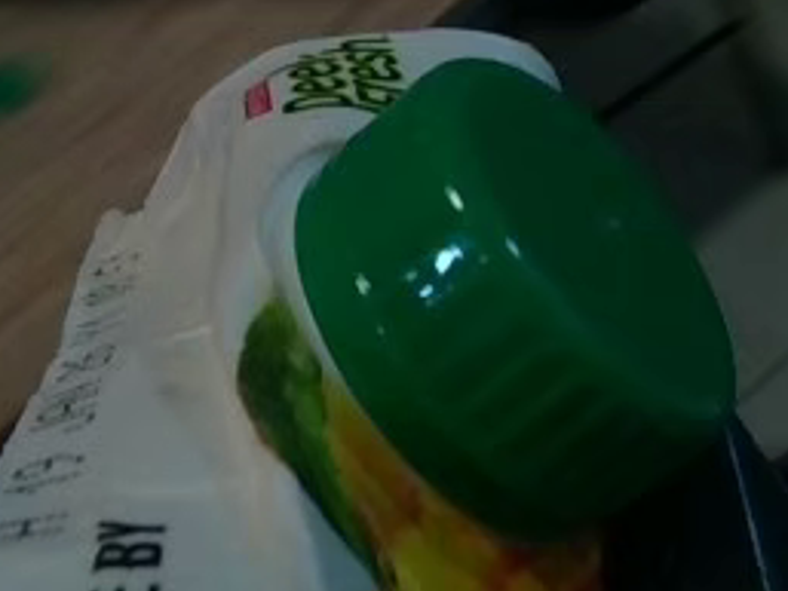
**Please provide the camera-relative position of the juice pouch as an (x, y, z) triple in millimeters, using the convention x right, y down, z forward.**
(-8, 17, 60)

